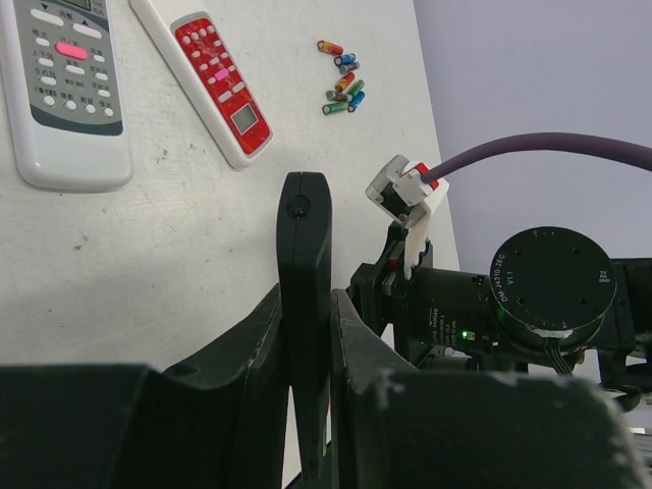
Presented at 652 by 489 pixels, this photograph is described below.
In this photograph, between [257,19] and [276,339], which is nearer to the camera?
[276,339]

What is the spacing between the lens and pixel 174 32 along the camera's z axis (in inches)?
10.20

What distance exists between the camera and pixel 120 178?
22.1 centimetres

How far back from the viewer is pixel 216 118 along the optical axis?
0.285m

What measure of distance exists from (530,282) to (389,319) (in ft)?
0.353

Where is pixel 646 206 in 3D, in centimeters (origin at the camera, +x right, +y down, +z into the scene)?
(53.2, -7.0, 65.3)

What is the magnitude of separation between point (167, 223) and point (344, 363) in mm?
210

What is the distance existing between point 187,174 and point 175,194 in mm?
18

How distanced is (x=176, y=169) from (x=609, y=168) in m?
0.711

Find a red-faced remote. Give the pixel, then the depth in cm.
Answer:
[219, 86], 28.7 cm

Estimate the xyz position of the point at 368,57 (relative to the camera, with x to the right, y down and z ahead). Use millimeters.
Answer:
(62, -266, 553)

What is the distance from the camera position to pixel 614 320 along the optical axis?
0.225 meters

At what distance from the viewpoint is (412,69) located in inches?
27.71

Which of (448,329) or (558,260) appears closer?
(558,260)

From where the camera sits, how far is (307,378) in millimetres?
121

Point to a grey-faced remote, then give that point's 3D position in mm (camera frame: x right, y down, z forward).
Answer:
[61,92], at (-130, -78, 196)

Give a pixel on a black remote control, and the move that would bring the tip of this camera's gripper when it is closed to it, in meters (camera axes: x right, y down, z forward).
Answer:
(304, 234), offset (0.000, -0.020, -0.056)

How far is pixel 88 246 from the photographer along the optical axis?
0.214m

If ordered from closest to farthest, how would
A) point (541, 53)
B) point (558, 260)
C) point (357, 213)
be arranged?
1. point (558, 260)
2. point (357, 213)
3. point (541, 53)

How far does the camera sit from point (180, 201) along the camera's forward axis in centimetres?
26.7
